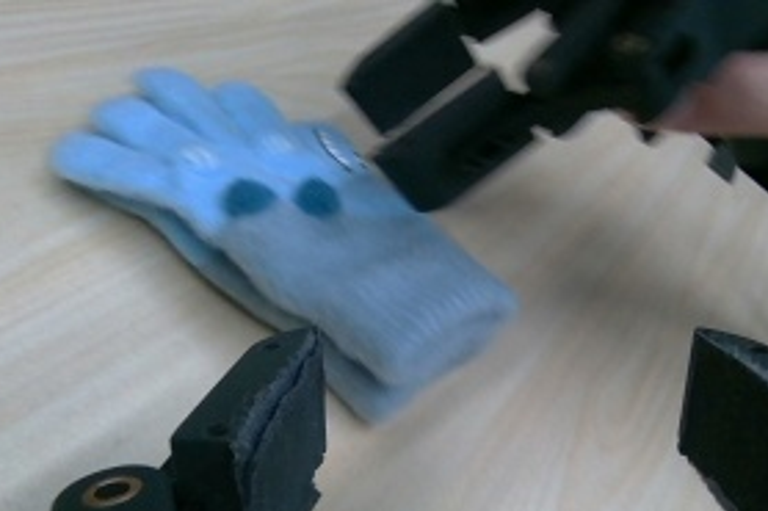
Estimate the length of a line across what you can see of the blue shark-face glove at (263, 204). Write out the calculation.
Physical size ≈ 13.4 cm
Endpoints: (130, 98), (460, 362)
Size in the image = √((460 - 130)² + (362 - 98)²) = 423 px
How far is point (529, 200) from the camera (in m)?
0.274
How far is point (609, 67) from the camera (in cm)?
13.5
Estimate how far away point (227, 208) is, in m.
0.161
